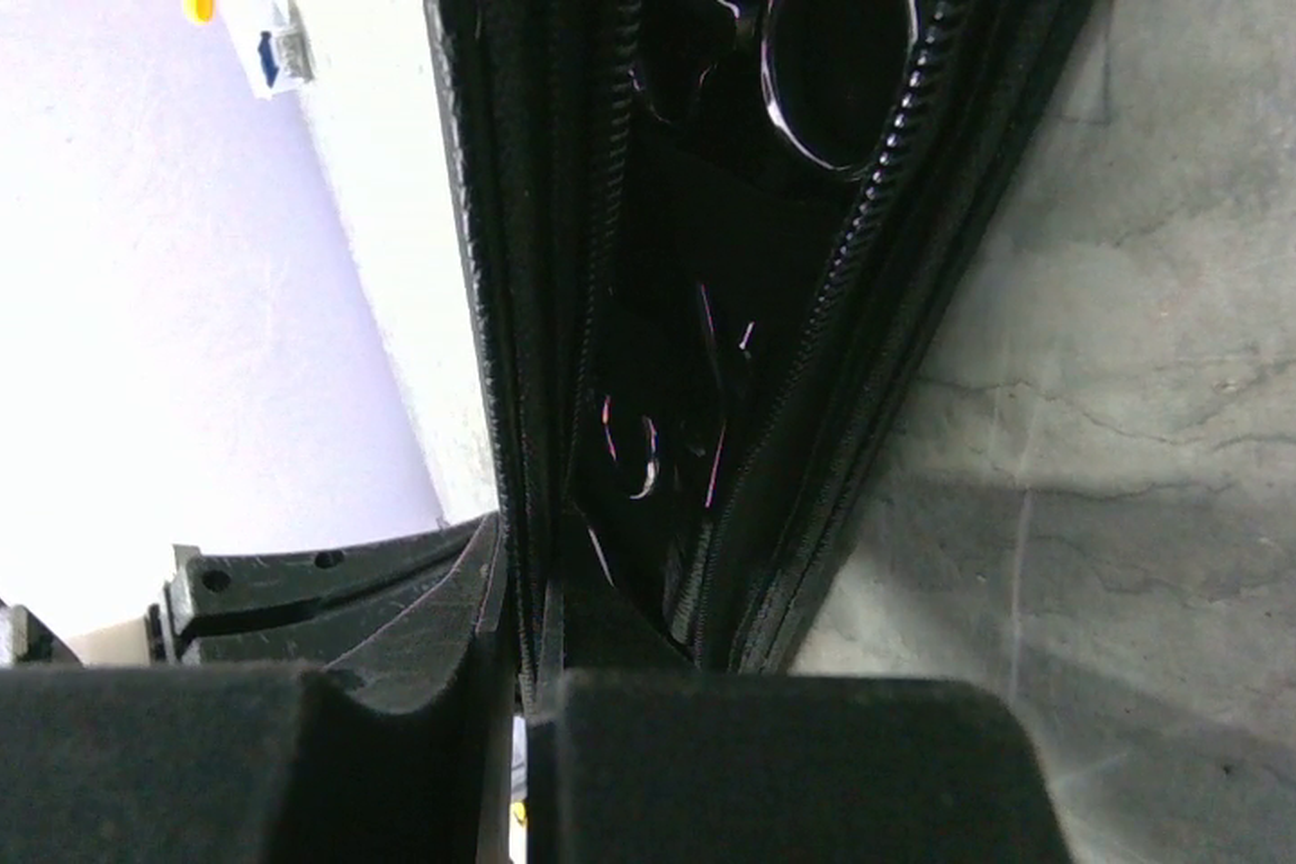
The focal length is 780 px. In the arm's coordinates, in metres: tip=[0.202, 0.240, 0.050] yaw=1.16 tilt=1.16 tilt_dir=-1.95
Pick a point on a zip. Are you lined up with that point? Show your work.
Zip: at (931, 63)
Spot straight below the gripper: (720, 460)
Offset right in the image ≈ 0.022 m
Offset up in the image ≈ 0.093 m
Image right, in the arm's axes = (cos(yaw), sin(yaw)) = (cos(1.16), sin(1.16)) = (0.399, 0.917)
Image up, in the arm's axes = (-sin(yaw), cos(yaw)) = (-0.917, 0.399)
Move = offset right × image right + offset up × image up = 0.022 × (0.399, 0.917) + 0.093 × (-0.917, 0.399) = (-0.077, 0.057) m
New position = tip + move = (0.202, 0.240) + (-0.077, 0.057) = (0.125, 0.297) m
Distance to move = √((-0.077)² + 0.057²) = 0.096 m
Lined up (within 0.02 m)? 0.096 ≥ 0.02, so no
